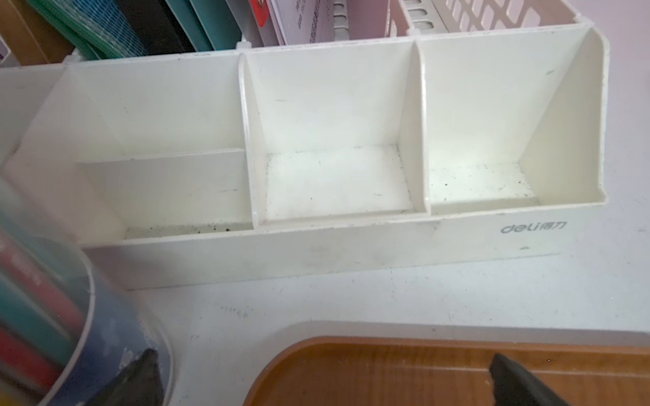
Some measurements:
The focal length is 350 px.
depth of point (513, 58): 165 millimetres
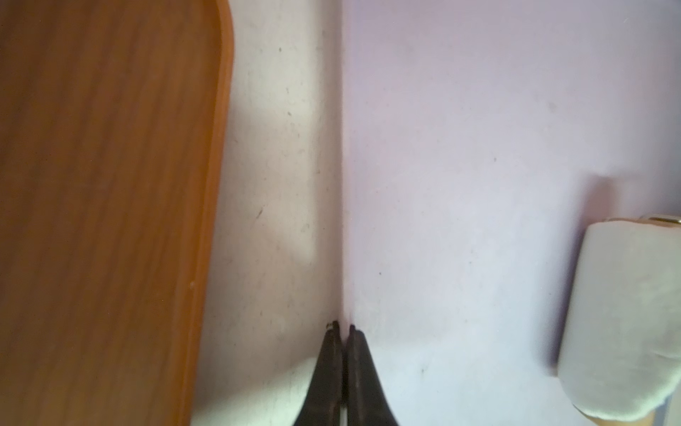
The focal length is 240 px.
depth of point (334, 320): 99 millimetres
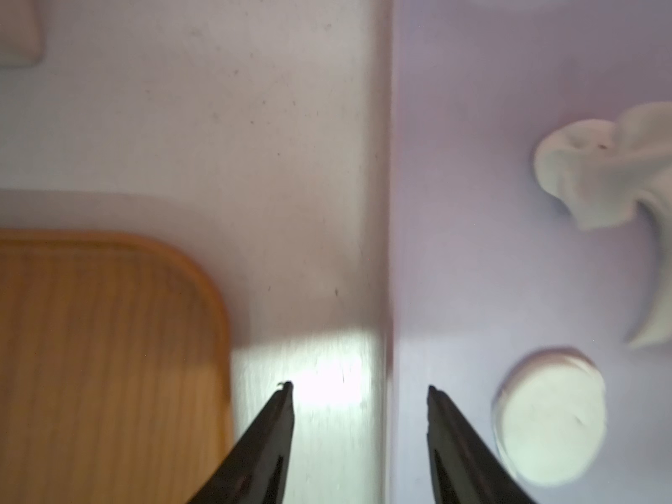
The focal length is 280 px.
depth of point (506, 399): 135 millimetres
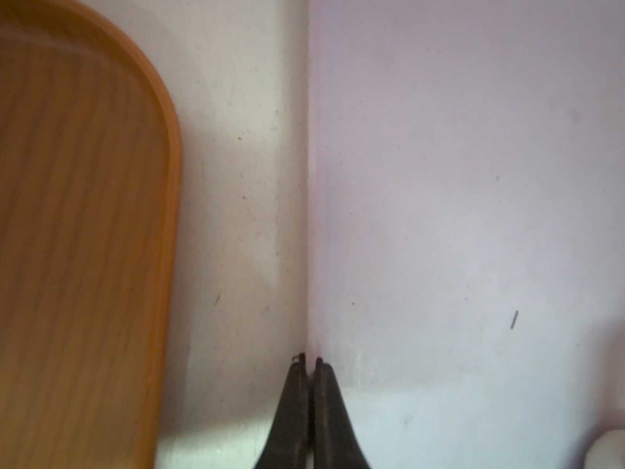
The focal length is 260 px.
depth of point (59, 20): 70 millimetres
